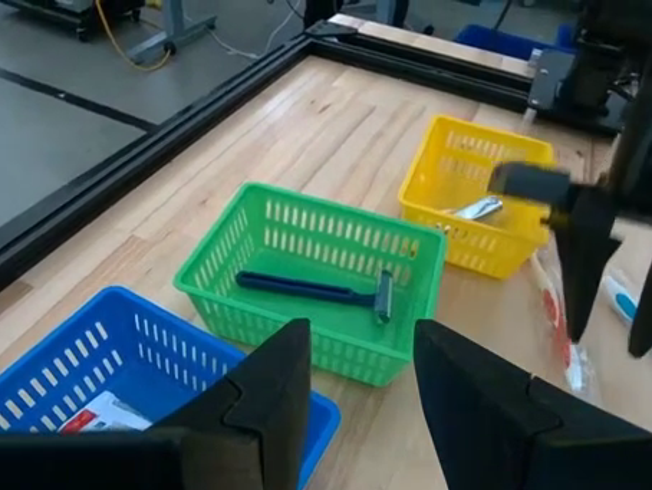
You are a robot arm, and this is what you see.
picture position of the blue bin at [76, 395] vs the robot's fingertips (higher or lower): lower
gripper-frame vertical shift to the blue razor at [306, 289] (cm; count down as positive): 8
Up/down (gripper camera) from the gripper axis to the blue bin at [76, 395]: down
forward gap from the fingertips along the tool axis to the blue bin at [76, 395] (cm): 12
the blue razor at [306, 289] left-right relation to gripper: left
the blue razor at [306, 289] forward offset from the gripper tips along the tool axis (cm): 22
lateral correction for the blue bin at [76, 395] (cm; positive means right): -15
